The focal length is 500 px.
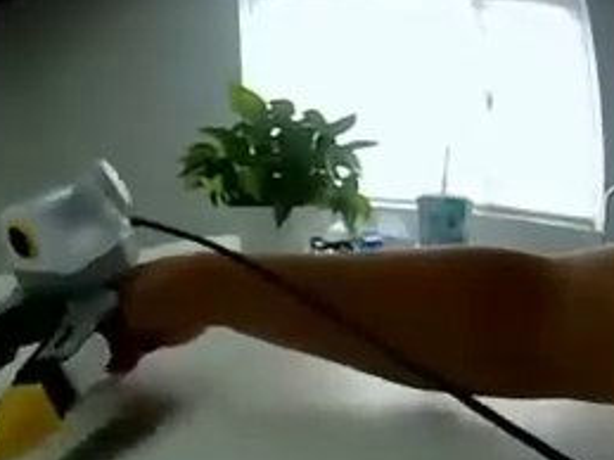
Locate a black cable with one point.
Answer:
(539, 446)

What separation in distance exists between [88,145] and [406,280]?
272.5cm

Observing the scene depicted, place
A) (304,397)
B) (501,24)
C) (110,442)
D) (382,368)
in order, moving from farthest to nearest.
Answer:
(501,24) > (304,397) > (382,368) > (110,442)

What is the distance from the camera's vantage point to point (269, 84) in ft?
8.233

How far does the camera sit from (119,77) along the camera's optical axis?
257.8 cm

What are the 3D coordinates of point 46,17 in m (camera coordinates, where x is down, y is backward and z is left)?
(-1.440, -2.677, 1.488)

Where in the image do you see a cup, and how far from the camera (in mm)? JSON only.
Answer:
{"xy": [444, 214], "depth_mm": 751}

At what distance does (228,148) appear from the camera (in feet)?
3.095

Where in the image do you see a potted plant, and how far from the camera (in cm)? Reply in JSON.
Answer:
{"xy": [280, 155], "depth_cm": 90.7}

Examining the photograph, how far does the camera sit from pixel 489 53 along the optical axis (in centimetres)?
219.0

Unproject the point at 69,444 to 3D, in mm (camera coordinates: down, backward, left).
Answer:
(124, -253, 138)

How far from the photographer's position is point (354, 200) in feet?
3.087

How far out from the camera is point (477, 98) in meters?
2.228

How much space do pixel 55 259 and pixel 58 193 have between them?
41 millimetres

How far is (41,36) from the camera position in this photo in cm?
269.4

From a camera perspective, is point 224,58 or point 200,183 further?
point 224,58

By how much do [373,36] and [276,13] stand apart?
512 mm

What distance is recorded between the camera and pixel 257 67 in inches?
97.72

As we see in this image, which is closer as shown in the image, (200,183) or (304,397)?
(304,397)

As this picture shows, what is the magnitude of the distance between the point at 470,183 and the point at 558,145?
1.581 feet
